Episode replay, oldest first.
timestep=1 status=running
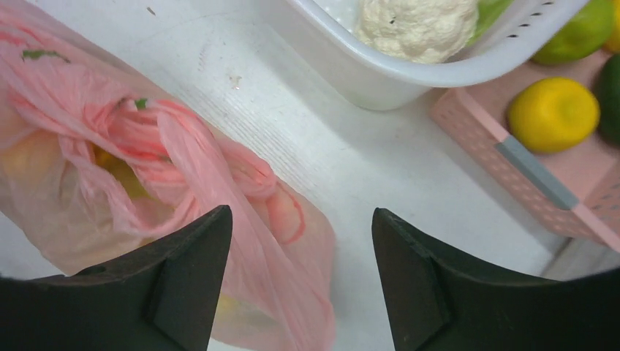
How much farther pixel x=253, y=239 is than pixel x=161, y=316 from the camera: 116 mm.
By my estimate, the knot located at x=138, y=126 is 192 mm from the camera.
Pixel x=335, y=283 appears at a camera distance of 326 mm.
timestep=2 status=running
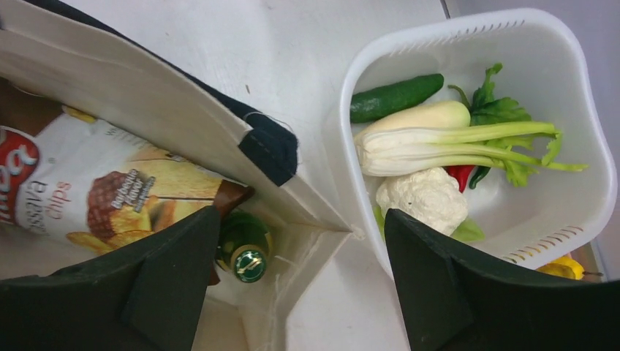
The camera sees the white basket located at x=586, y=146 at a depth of 409 mm.
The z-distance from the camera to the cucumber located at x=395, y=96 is 441 mm.
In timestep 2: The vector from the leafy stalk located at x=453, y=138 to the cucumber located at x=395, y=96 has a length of 99 mm.
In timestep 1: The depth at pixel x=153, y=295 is 75 mm.
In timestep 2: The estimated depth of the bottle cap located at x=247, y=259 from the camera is 238 mm.
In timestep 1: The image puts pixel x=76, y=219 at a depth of 215 mm.
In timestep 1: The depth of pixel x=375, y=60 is 200 mm.
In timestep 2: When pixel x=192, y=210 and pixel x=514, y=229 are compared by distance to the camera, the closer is pixel x=192, y=210.
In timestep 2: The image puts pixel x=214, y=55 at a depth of 427 mm.
